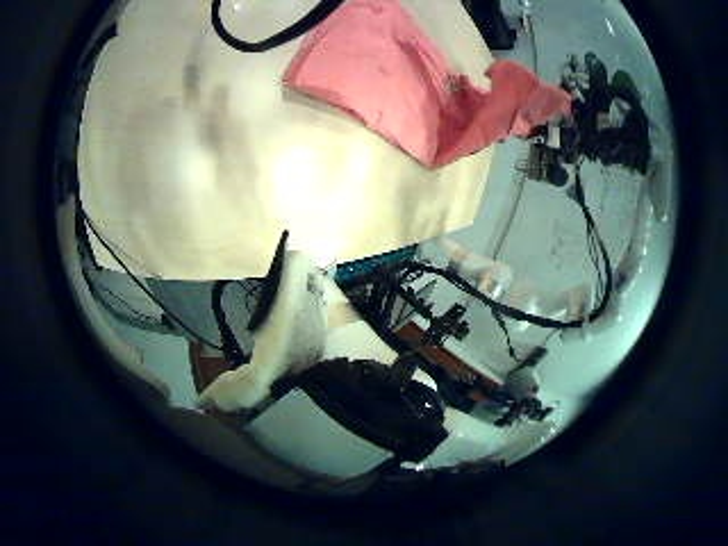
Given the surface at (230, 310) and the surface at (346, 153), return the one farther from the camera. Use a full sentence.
In this photo, of the surface at (230, 310) and the surface at (346, 153), the more distant one is the surface at (230, 310).
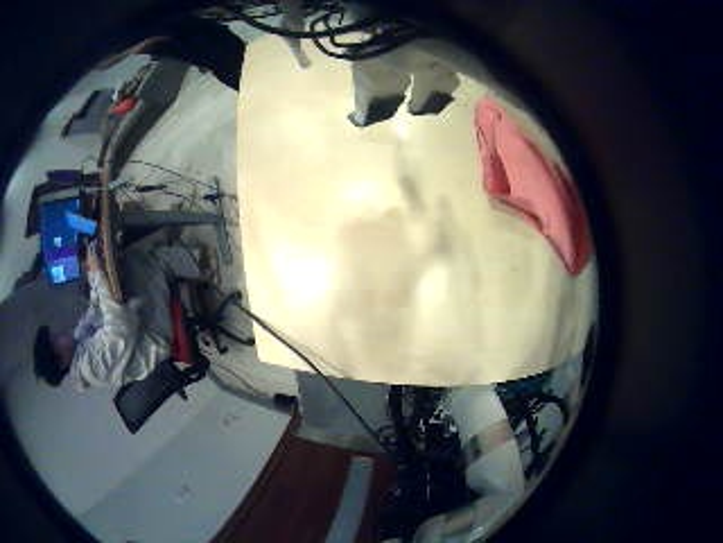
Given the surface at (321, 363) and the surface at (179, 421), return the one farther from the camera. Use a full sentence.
In this photo, of the surface at (321, 363) and the surface at (179, 421), the more distant one is the surface at (179, 421).
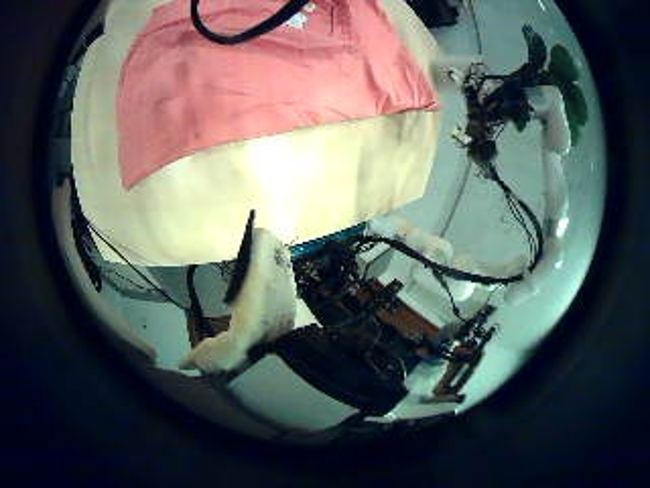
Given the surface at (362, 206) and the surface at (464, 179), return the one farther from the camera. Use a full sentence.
In this photo, of the surface at (362, 206) and the surface at (464, 179), the more distant one is the surface at (464, 179).
